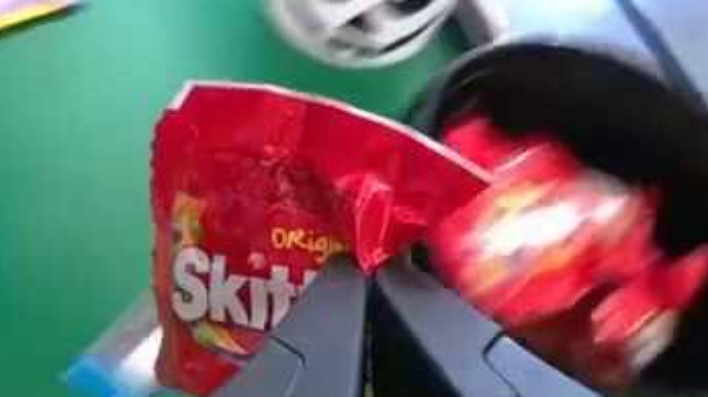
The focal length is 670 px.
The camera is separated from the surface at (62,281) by 28.1 cm.
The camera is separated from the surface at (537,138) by 29.4 cm.
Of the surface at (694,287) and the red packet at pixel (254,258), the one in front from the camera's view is the red packet at pixel (254,258).
